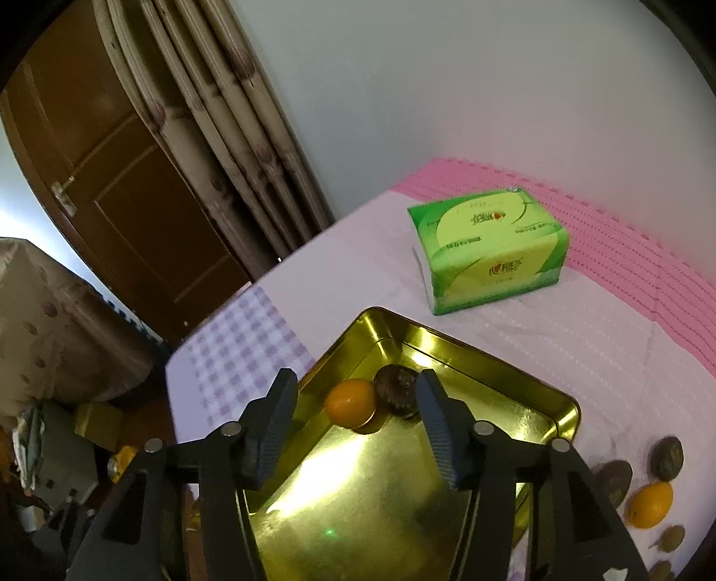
Question: Assess if the spot at (305, 103) is at a larger distance from the camera than the spot at (484, 219).
1) No
2) Yes
Answer: 2)

Question: what is distance of the spot at (144, 194) to the camera
1) 79 centimetres
2) 169 centimetres
Answer: 1)

Question: What depth does the camera see the spot at (347, 266) at?
1) 72 centimetres
2) 33 centimetres
3) 22 centimetres
4) 49 centimetres
Answer: 2)

Question: Let me know the depth of the spot at (197, 287).
1) 313 centimetres
2) 112 centimetres
3) 187 centimetres
4) 67 centimetres
Answer: 2)

